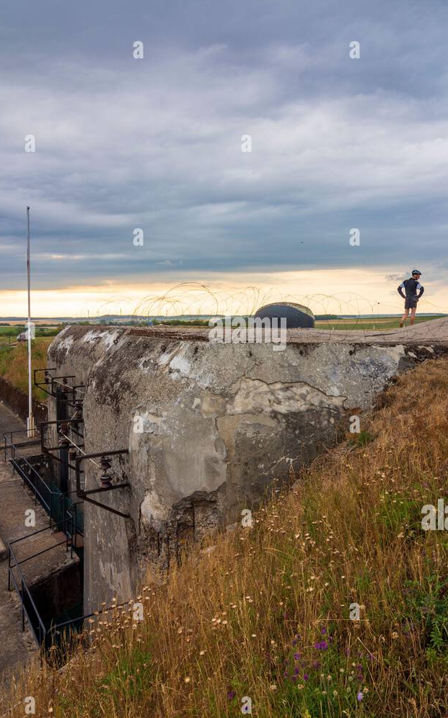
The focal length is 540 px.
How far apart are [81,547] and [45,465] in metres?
7.10

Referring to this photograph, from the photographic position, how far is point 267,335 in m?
6.56

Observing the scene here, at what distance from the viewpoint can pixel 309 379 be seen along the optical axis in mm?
6217

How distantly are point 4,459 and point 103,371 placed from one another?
12686 millimetres

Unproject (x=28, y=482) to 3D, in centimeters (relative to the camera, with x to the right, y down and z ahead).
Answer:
(-556, 355, 1555)

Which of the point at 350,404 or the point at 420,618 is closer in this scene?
the point at 420,618

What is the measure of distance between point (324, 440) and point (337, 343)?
4.24 feet

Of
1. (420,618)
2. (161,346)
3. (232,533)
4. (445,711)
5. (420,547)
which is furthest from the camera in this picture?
(161,346)

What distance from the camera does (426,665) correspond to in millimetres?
2833

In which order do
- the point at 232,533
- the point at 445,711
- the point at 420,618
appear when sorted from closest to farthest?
the point at 445,711 < the point at 420,618 < the point at 232,533

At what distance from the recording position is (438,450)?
4972 mm

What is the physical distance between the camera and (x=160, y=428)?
5.77 m

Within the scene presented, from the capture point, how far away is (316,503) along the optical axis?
15.7 feet

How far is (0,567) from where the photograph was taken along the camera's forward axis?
1106 centimetres

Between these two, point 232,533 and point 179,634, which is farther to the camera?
point 232,533

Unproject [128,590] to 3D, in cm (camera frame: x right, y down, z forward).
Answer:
(-116, 281, 653)

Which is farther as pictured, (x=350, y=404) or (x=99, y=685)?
(x=350, y=404)

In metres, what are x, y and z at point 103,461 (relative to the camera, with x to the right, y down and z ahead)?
(-1.44, 1.24, 6.49)

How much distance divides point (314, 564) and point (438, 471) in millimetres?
1557

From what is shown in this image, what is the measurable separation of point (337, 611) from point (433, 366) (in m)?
4.38

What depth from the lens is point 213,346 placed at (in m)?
6.12

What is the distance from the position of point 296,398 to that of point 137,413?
1795 millimetres

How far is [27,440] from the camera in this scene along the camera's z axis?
67.1 ft
